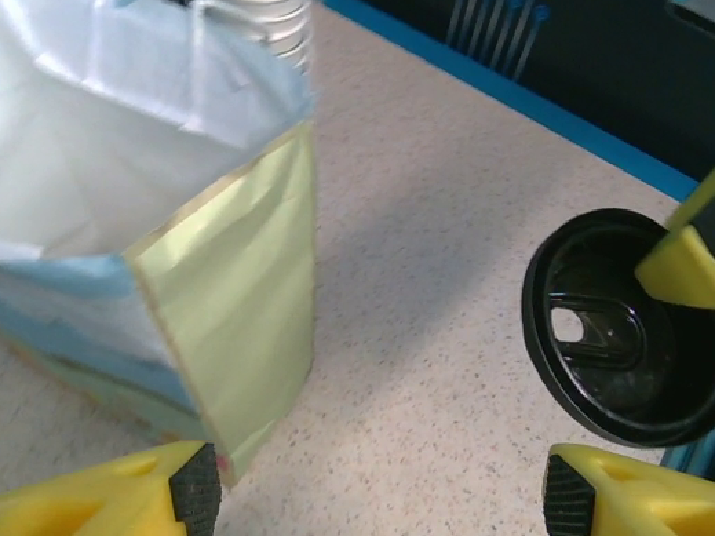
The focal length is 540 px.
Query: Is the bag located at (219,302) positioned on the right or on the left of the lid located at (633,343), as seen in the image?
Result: left
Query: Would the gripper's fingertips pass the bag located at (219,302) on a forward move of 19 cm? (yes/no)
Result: Yes
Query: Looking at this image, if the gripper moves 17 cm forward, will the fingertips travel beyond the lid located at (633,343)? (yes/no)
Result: Yes
